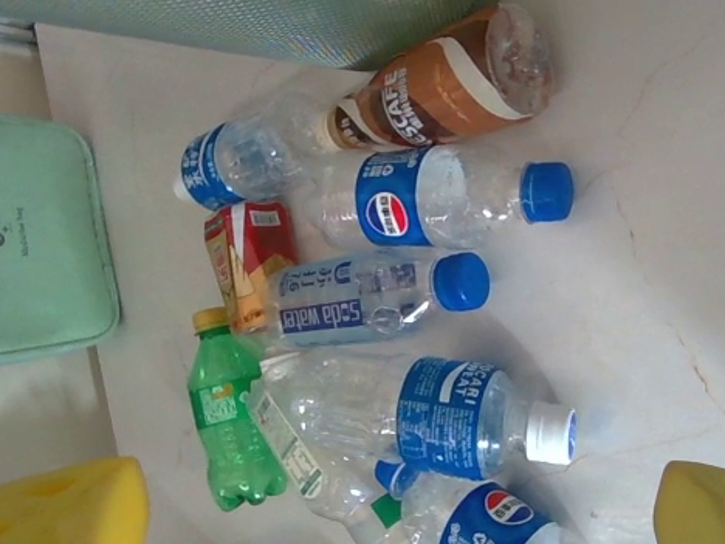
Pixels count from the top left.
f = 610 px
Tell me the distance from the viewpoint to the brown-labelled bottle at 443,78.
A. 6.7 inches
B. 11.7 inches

B

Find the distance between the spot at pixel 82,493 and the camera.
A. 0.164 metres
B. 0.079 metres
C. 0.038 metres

B

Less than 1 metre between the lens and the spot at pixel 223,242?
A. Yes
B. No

A

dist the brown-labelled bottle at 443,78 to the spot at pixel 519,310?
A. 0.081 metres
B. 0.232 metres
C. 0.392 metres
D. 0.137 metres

D

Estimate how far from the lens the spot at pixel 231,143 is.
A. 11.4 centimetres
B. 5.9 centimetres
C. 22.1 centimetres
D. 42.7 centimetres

D

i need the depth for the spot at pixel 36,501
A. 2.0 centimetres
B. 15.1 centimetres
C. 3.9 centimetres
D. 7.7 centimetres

D

